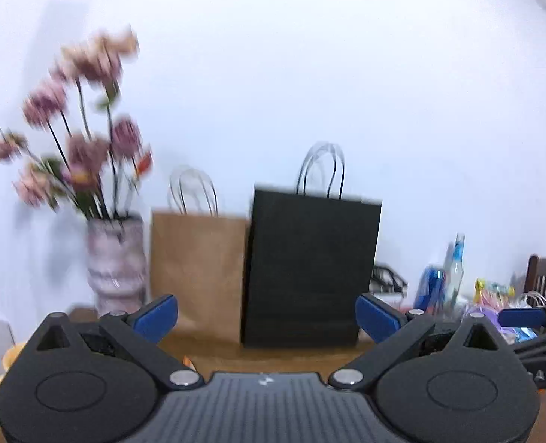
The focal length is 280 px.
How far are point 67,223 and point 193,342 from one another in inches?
16.85

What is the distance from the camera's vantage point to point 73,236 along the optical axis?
569 millimetres

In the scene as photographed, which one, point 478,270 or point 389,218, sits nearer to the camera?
point 389,218

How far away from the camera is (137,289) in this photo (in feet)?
1.702

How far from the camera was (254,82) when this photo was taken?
577 mm

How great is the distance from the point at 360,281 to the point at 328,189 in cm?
22.3

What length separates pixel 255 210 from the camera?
0.523 m

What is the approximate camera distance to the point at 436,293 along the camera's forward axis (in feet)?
2.181

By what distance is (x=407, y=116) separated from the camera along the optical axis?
638 millimetres

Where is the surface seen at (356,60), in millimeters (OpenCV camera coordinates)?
(211, -407, 600)

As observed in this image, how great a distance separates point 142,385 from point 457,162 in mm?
874

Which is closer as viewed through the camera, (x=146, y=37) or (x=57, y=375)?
(x=57, y=375)

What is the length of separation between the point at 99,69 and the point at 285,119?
421 millimetres

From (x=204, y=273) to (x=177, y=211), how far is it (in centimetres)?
14.0

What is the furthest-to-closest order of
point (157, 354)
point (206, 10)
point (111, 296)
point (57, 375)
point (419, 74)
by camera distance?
point (419, 74) → point (206, 10) → point (111, 296) → point (157, 354) → point (57, 375)

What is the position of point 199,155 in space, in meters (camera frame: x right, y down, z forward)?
(-0.160, -0.144, 0.585)

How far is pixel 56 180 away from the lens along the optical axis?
409 millimetres

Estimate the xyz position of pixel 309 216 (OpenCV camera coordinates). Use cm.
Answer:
(6.9, -1.0, 53.0)

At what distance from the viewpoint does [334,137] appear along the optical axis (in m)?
0.621

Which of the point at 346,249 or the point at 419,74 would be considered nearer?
the point at 346,249

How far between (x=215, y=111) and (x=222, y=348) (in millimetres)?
507

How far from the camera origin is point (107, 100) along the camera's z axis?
31.1 cm

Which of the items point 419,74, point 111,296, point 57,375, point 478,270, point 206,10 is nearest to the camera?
point 57,375
